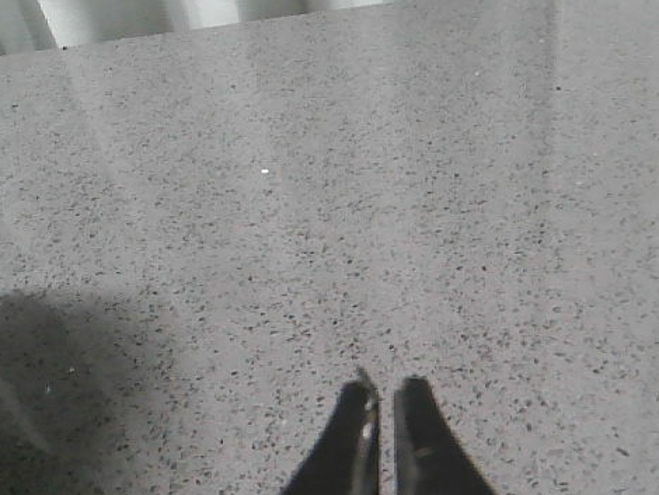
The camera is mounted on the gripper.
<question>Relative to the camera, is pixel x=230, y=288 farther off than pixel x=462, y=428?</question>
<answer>Yes.</answer>
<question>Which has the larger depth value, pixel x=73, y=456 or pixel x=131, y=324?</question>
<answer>Pixel x=131, y=324.</answer>
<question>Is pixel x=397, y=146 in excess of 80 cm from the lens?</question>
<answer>No.</answer>
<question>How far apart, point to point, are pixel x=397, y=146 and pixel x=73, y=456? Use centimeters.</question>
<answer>23.8 cm.</answer>
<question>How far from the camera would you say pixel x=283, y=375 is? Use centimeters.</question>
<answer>27.9 cm.</answer>
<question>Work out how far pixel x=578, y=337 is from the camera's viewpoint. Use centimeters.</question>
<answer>26.8 cm.</answer>
